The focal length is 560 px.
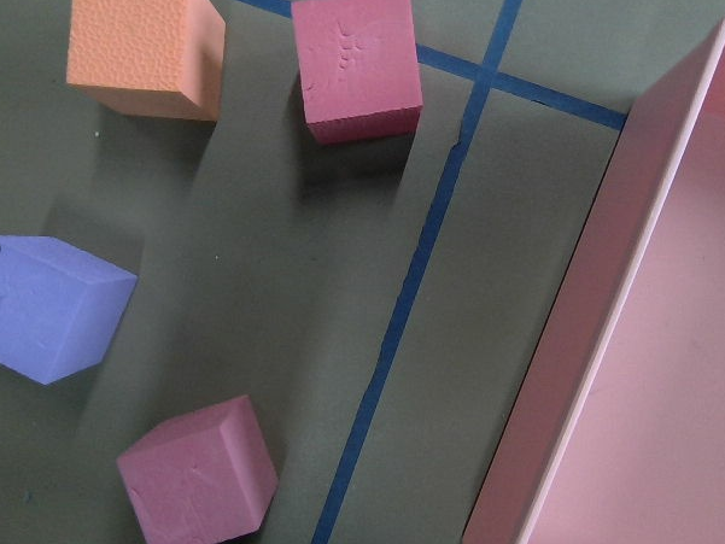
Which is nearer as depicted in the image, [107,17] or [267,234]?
[107,17]

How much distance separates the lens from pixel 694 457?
13.25 inches

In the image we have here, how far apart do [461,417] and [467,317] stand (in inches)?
2.44

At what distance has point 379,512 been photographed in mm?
348

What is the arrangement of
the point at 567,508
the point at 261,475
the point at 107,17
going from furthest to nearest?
the point at 567,508 > the point at 261,475 > the point at 107,17

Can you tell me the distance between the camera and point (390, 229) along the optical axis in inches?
13.40

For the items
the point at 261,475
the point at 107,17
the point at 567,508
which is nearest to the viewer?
the point at 107,17

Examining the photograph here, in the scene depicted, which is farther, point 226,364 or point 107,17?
point 226,364

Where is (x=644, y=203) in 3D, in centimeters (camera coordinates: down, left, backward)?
(-3.1, -12.5, -24.6)

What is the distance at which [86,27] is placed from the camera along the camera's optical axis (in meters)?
0.283

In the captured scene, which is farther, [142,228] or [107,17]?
[142,228]

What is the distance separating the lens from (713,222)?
33.1 cm

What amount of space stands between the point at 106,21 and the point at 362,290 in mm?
198

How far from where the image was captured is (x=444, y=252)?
0.339 metres

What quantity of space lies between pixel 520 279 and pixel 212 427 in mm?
196

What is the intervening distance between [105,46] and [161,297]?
0.145m

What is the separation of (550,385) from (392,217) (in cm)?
13.2

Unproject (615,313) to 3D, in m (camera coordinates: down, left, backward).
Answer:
(0.018, -0.108, -0.237)

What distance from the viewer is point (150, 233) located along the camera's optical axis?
347mm

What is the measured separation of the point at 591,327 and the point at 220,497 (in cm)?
20.6

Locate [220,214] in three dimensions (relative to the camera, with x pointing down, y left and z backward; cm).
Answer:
(-3.6, 8.8, -34.5)

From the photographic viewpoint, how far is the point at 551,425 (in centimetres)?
25.7

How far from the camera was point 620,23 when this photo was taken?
1.081 ft
